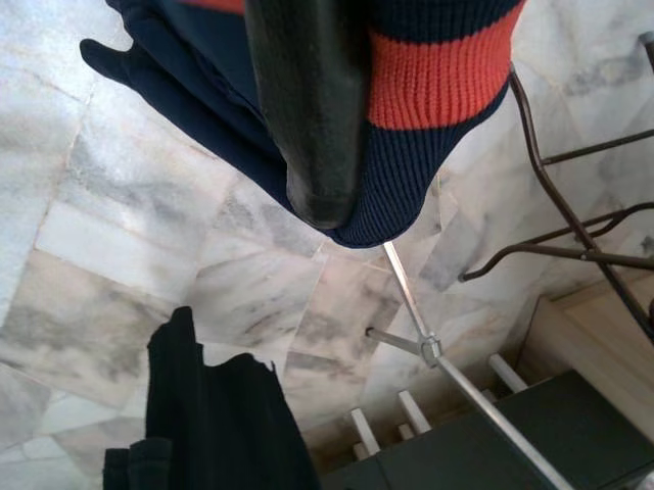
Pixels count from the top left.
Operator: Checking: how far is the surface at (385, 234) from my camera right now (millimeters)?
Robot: 95mm from the camera.
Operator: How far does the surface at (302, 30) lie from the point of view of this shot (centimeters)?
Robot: Approximately 6.4cm.
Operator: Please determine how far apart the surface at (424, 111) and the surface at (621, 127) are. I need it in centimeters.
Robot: Roughly 133.3cm.
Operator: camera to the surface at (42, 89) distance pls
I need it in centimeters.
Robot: The surface at (42, 89) sits about 63.0cm away.
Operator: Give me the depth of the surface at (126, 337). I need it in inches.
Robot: 35.9in.
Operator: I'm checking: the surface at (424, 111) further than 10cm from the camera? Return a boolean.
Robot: False
